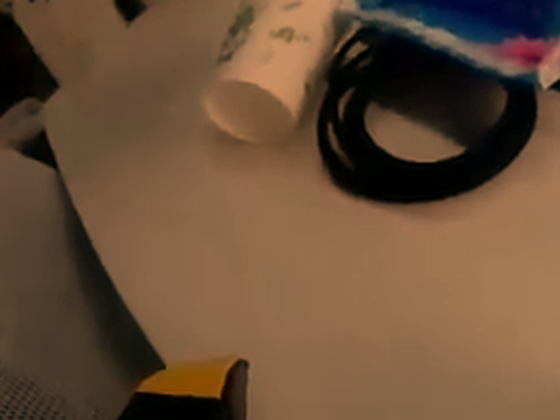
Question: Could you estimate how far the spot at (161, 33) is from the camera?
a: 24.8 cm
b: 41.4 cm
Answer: b

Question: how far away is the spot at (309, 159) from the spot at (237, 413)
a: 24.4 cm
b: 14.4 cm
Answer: b

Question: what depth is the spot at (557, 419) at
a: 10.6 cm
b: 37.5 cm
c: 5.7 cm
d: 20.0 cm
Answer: a

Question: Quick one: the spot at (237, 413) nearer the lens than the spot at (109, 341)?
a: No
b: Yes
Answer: b

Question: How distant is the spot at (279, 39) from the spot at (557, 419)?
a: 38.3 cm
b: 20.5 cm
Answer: b

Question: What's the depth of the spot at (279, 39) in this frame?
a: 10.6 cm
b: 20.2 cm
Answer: b

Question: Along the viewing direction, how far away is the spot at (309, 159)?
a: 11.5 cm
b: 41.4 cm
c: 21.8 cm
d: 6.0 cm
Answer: c

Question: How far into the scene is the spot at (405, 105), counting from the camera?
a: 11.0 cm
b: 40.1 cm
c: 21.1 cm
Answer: c

